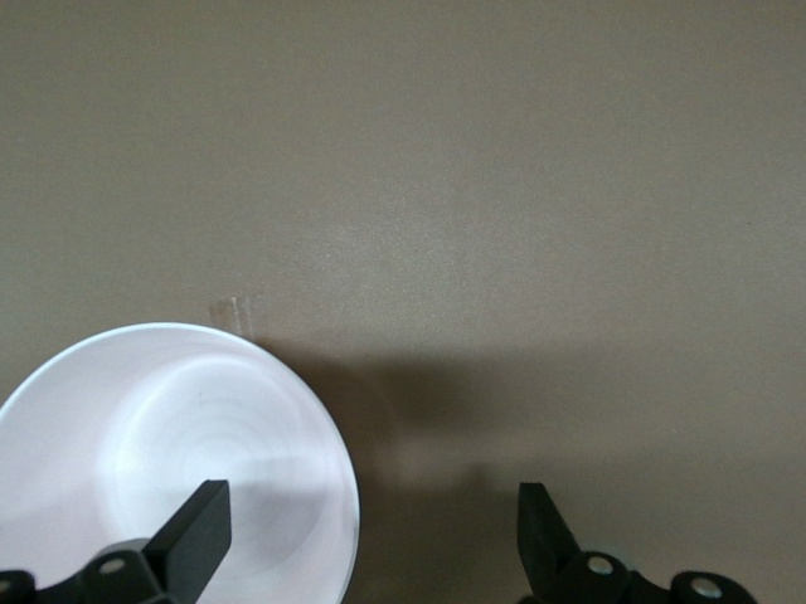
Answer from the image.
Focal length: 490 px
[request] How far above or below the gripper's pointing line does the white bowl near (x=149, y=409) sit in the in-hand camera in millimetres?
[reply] 20 millimetres up
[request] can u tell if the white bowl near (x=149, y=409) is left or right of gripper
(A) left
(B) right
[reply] A
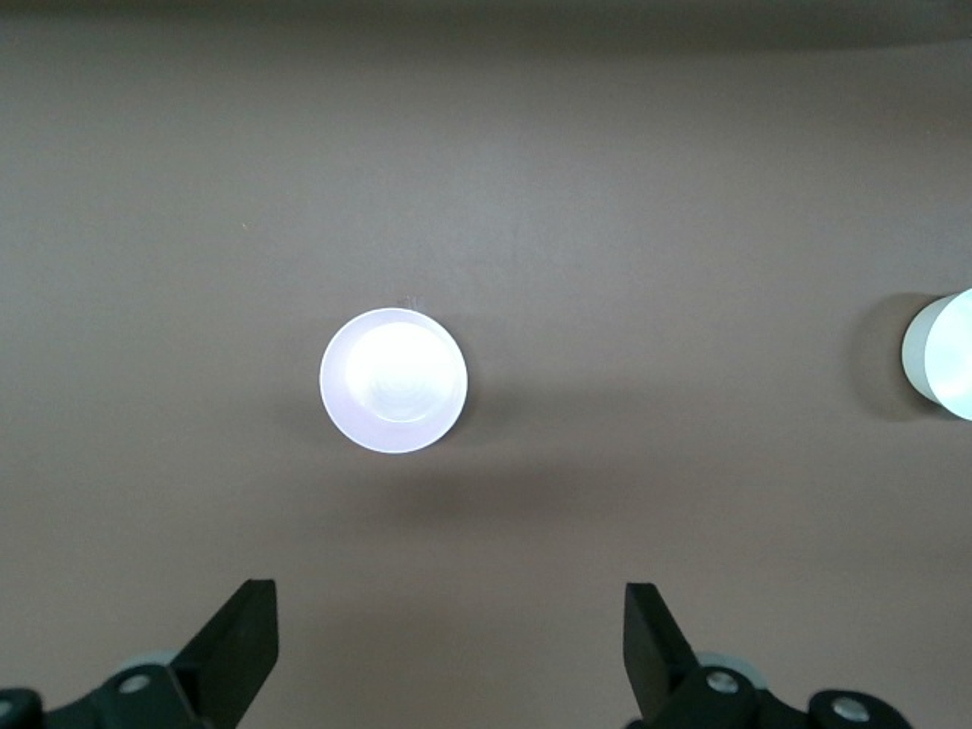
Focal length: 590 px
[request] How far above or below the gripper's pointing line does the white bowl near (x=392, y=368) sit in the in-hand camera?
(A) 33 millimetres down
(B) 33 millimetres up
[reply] B
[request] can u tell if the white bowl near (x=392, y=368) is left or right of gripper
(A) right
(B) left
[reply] B
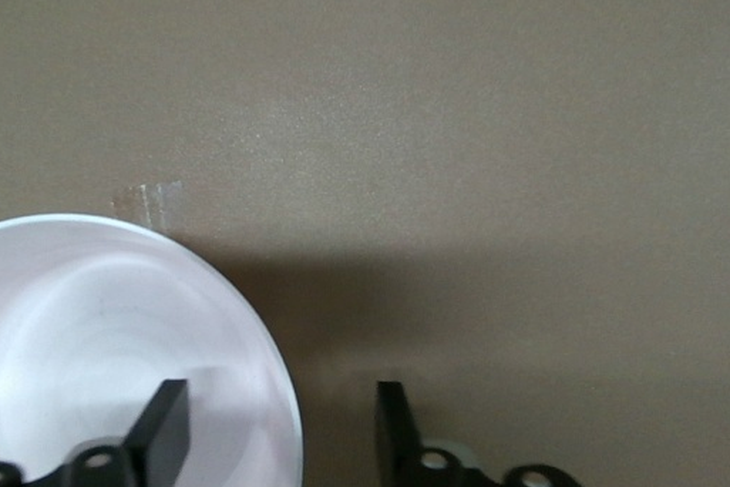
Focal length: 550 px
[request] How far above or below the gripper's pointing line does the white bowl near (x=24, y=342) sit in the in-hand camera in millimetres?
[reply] 15 millimetres up
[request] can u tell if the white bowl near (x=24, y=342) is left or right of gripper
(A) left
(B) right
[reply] A
